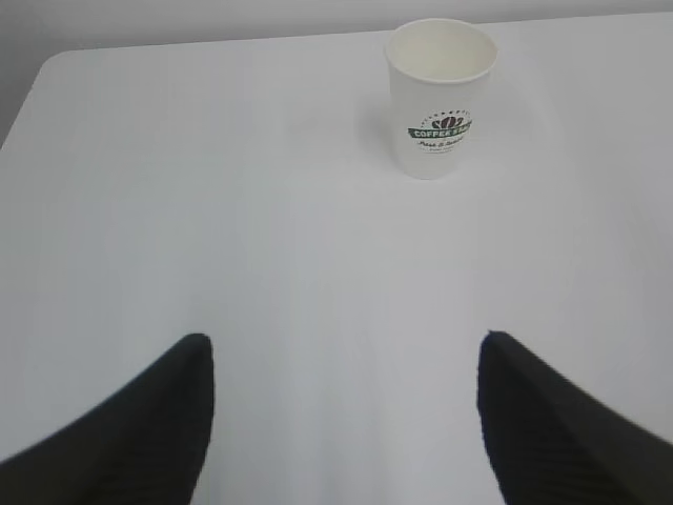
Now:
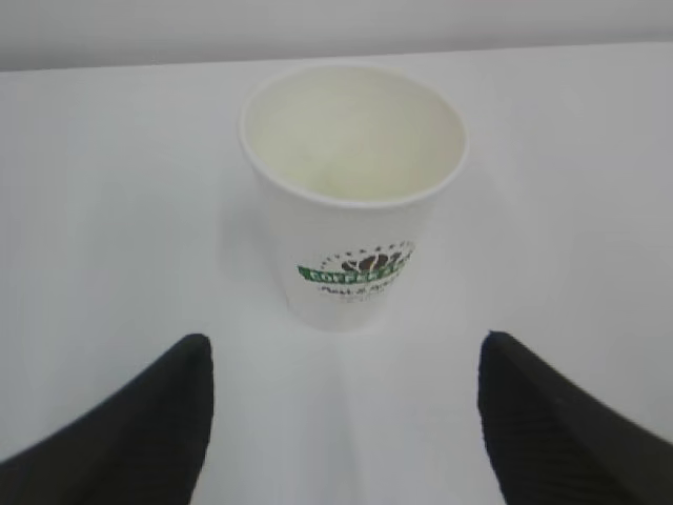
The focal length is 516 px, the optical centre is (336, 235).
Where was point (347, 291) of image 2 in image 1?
[433, 144]
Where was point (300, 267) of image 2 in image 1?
[409, 129]
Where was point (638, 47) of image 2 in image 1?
[651, 15]
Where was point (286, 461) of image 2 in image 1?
[399, 232]
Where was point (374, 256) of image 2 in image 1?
[449, 117]
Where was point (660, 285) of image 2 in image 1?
[631, 159]
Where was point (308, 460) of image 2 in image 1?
[410, 232]
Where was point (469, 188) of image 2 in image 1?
[512, 107]
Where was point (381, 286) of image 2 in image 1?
[452, 143]
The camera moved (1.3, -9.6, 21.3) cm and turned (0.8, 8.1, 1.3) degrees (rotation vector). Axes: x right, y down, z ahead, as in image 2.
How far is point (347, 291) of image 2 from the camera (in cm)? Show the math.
Same point in image 1: (433, 144)
Lens distortion: small
With the camera's turn undone = (433, 144) rotated by (-0.8, -8.1, -1.3) degrees = (357, 151)
Parallax in y = 151 - 291 = -140 px
Pixels from centre = 151 - 235 = -84 px
Depth = (focal length · move down - pixels from centre · move ahead) / parallax = (516 · (-9.6) - (-84) · 21.3) / (-140) = (-4953.6 - (-1789.2)) / (-140) = -3164.4 / (-140) = 22.6 cm
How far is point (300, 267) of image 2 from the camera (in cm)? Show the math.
Same point in image 1: (409, 129)
Lens distortion: small
With the camera's turn undone = (409, 129) rotated by (-0.8, -8.1, -1.3) degrees = (333, 137)
Parallax in y = 137 - 267 = -130 px
Pixels from centre = 137 - 235 = -98 px
Depth = (focal length · move down - pixels from centre · move ahead) / parallax = (516 · (-9.6) - (-98) · 21.3) / (-130) = (-4953.6 - (-2087.4)) / (-130) = -2866.2 / (-130) = 22.0 cm
